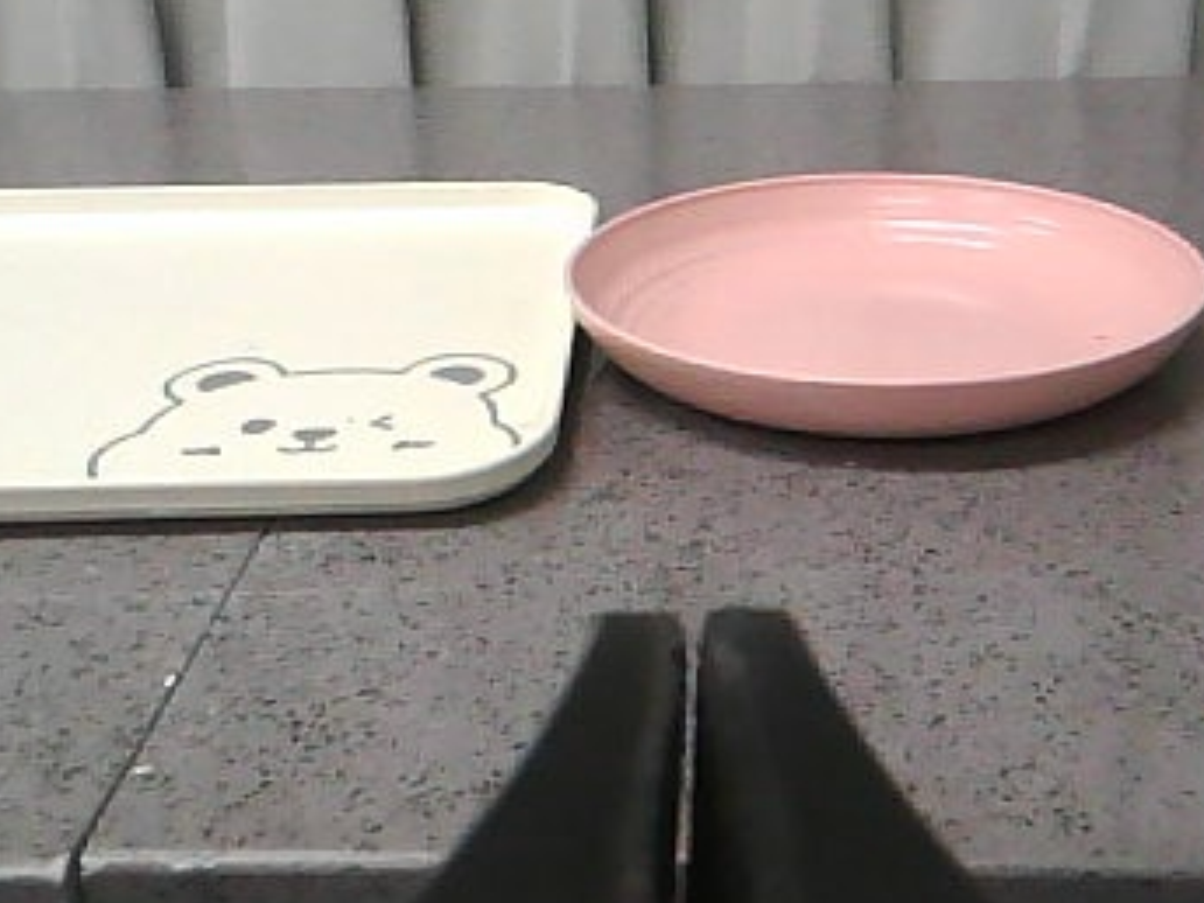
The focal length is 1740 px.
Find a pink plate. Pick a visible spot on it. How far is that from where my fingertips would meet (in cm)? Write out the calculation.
Where the fingertips would meet: pixel (694, 741), depth ≈ 12.0 cm
Pink plate: pixel (841, 306), depth ≈ 57.1 cm
Ahead = object depth - fingertip depth = 57.1 - 12.0 = 45.1 cm
Right of the fingertips ≈ 4.9 cm
Down from the fingertips ≈ -3.0 cm
Total distance = sqrt(ahead^2 + right^2 + down^2) = sqrt(45.1^2 + 4.9^2 + (-3.0)^2) = 45.5 cm
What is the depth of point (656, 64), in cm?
93.6
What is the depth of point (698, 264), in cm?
59.3
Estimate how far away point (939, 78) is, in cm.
93.0
